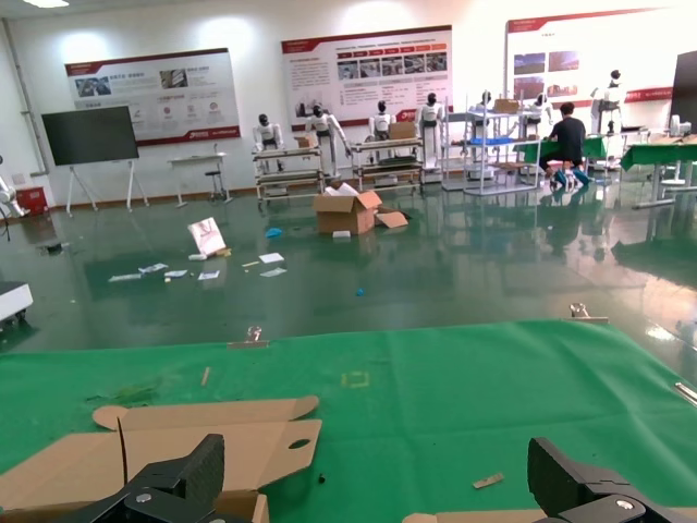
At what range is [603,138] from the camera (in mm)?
6245

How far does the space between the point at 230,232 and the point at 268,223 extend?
53.6 cm

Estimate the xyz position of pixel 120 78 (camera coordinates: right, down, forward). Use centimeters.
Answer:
(-356.8, -286.6, 653.8)

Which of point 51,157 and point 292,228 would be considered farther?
point 51,157

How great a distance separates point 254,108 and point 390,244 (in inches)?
160.60

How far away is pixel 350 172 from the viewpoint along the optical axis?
705.8 centimetres

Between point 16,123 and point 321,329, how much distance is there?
6546 mm

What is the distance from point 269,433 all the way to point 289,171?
6.398m

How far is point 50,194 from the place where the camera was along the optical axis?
22.320 feet

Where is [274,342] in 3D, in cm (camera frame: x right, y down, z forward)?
(-13.6, 14.0, 76.4)

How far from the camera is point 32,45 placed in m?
6.300

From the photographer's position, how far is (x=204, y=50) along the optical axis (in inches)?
258.62

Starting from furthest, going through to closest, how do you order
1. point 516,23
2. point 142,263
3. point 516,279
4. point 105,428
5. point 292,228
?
point 516,23, point 292,228, point 142,263, point 516,279, point 105,428

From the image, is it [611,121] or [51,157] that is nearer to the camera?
[611,121]

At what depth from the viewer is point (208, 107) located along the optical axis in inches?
268.97

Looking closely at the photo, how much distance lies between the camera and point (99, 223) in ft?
19.764

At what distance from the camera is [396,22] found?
6542 mm

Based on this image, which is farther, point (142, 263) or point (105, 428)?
point (142, 263)

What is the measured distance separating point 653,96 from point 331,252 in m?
5.740

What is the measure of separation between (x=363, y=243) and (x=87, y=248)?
10.350ft

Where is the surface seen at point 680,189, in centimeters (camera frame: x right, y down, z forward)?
(427.3, -97.5, 547.4)

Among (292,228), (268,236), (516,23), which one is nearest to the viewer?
(268,236)

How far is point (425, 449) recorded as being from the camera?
0.482 metres
